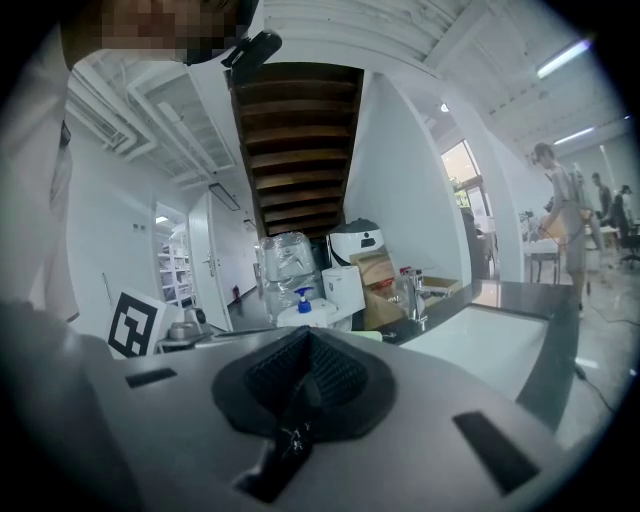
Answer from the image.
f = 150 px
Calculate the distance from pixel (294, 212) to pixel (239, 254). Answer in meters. 2.65
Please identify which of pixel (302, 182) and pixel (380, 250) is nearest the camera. pixel (380, 250)
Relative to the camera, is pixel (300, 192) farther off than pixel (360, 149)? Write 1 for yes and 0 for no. 1
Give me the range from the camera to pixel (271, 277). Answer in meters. 1.38
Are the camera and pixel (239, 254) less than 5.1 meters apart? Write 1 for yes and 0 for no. 1
